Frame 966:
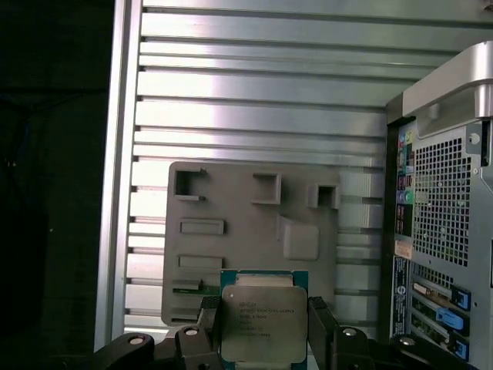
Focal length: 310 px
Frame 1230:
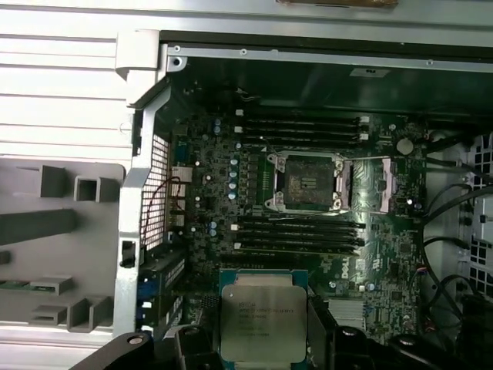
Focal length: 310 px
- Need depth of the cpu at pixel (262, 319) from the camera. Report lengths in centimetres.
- about 15.1 centimetres
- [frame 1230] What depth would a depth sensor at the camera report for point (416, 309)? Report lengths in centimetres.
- about 36.5 centimetres
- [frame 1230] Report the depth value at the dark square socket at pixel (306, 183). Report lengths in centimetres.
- about 37.0 centimetres
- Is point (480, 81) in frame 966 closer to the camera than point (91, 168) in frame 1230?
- yes
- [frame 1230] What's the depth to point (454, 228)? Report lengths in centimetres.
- about 38.0 centimetres
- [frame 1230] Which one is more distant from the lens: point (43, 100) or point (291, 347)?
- point (43, 100)
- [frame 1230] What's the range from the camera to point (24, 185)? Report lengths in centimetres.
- about 39.2 centimetres
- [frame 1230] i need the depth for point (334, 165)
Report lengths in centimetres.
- about 36.6 centimetres
